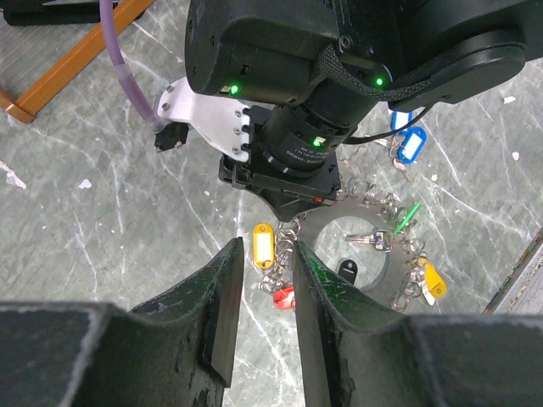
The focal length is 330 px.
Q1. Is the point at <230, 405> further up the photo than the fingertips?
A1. No.

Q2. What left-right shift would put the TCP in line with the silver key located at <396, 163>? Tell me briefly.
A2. 0.143 m right, more or less.

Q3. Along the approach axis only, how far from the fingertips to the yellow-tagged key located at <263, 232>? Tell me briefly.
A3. The yellow-tagged key located at <263, 232>: 0.133 m.

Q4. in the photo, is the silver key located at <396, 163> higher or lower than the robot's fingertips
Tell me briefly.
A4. The silver key located at <396, 163> is higher in the photo.

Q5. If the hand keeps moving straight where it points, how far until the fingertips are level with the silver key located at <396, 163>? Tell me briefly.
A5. 0.208 m or so.

